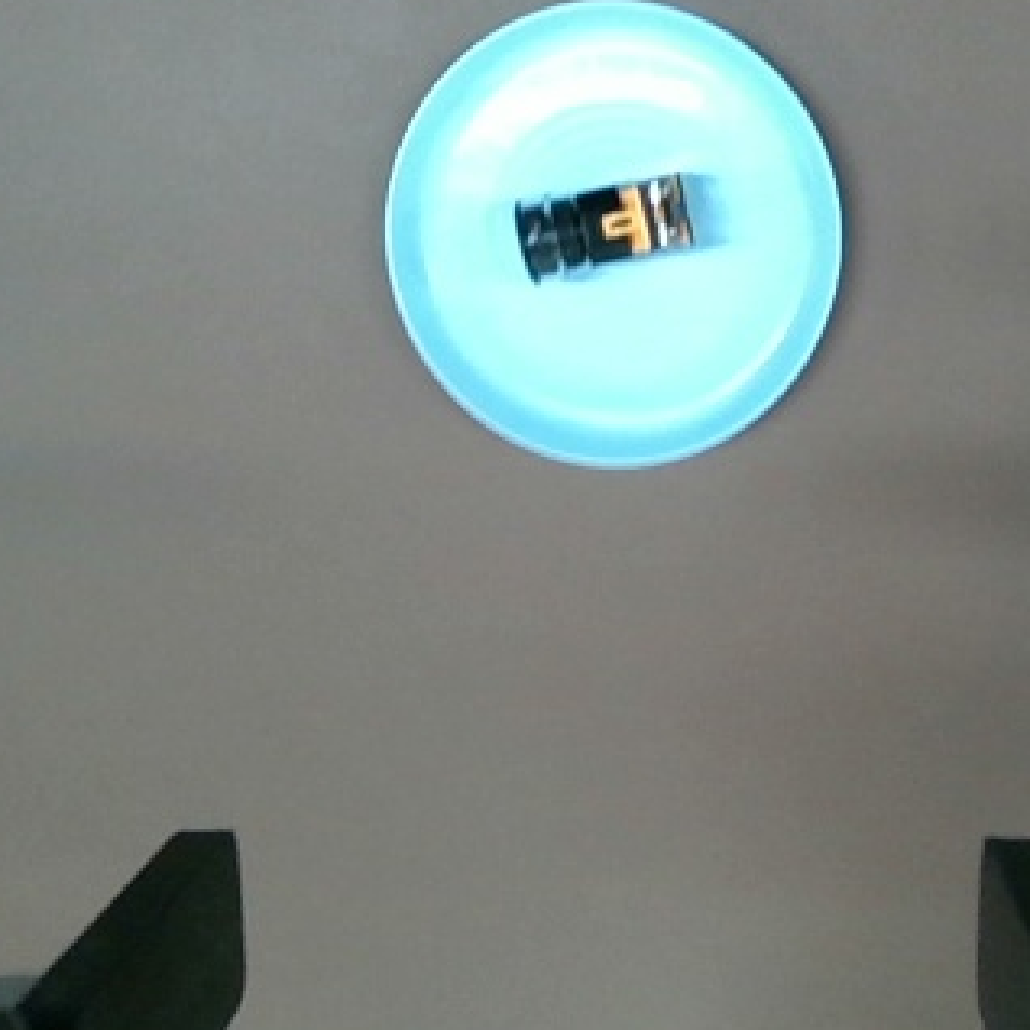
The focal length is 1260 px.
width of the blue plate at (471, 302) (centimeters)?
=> 18.4 centimeters
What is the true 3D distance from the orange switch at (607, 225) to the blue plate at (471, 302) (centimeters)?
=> 7.7 centimeters
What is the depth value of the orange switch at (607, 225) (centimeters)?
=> 48.1 centimeters
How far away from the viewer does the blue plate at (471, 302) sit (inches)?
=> 20.6 inches
